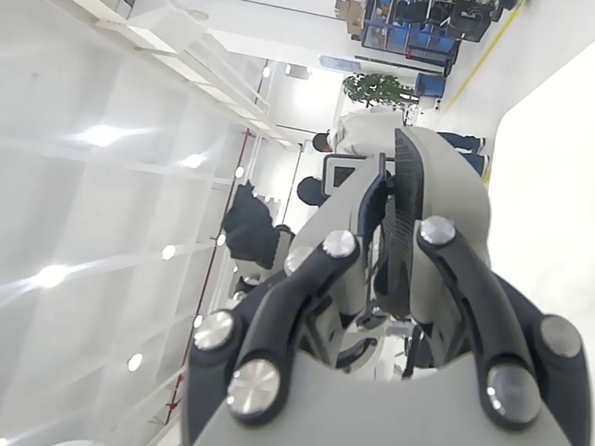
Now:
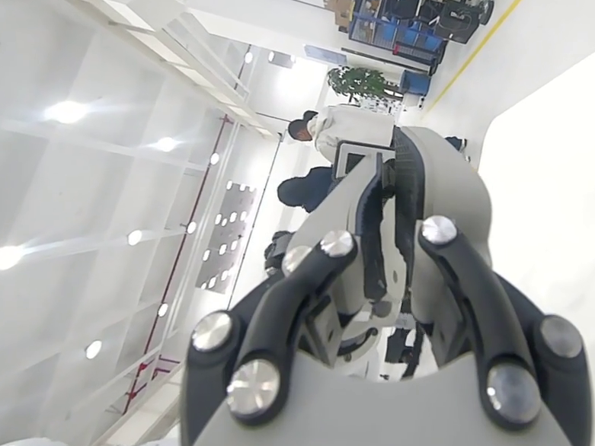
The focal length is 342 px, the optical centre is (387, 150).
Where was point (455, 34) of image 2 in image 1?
[467, 33]
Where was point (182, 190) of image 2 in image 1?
[210, 204]
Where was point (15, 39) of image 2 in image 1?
[52, 70]
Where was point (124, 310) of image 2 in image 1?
[162, 322]
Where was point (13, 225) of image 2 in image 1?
[57, 245]
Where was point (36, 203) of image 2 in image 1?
[78, 223]
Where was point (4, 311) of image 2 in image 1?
[52, 327]
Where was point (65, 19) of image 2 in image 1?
[95, 48]
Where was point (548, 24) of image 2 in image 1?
[560, 16]
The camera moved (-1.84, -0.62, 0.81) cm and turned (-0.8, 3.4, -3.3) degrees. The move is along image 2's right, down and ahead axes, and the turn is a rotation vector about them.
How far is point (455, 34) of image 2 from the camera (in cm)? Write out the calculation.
Same point in image 1: (467, 33)
Lens distortion: small
Without the rotation = (467, 33) rotated by (0.8, -3.4, 3.3) degrees = (453, 33)
Shift in x = 453 - 455 = -2 px, too small to triangulate
Depth by eye ≈ 426.5 cm
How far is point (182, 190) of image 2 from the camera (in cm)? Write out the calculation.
Same point in image 1: (210, 204)
Lens distortion: small
Without the rotation = (210, 204) rotated by (0.8, -3.4, 3.3) degrees = (181, 190)
Shift in x = 181 - 182 = -1 px, too small to triangulate
Depth by eye ≈ 813.2 cm
